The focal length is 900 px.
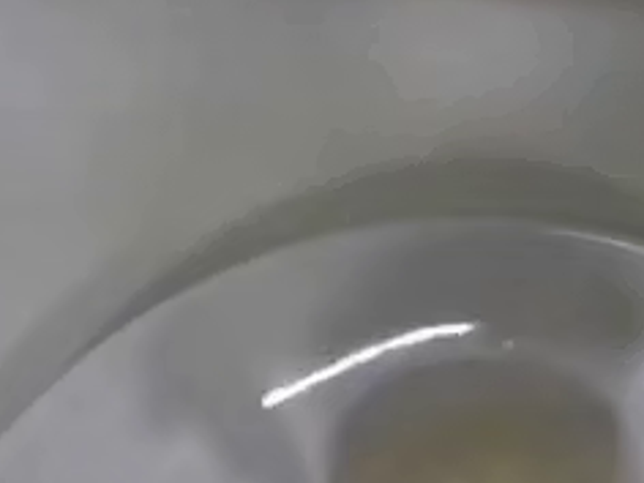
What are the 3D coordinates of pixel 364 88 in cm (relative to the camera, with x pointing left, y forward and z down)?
(-1.3, 26.1, -4.3)

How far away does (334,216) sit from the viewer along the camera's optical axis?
255mm

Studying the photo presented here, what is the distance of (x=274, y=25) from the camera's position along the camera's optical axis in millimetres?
265

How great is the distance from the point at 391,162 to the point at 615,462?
0.105m

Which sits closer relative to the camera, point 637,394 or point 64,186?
point 637,394

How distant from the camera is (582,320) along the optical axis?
0.751 feet

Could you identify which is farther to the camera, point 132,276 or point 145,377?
point 132,276

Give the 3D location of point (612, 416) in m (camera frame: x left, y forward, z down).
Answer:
(-0.079, 0.232, 0.047)

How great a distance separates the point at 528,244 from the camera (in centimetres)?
22.4

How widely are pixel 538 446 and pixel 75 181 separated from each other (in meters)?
0.146

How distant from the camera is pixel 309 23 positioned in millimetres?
264

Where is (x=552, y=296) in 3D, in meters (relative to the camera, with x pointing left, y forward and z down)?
(-0.060, 0.228, 0.014)

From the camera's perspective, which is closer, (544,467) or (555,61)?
(544,467)

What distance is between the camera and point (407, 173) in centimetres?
25.6

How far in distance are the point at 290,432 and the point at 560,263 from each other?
83 millimetres

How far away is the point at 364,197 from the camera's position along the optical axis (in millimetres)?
256

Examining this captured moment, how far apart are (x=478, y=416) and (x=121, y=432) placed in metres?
0.092

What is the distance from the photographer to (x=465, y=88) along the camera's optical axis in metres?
0.260

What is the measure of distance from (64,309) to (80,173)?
3.8 cm

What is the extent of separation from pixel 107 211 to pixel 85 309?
0.028 metres

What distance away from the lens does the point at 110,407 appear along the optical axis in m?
0.223
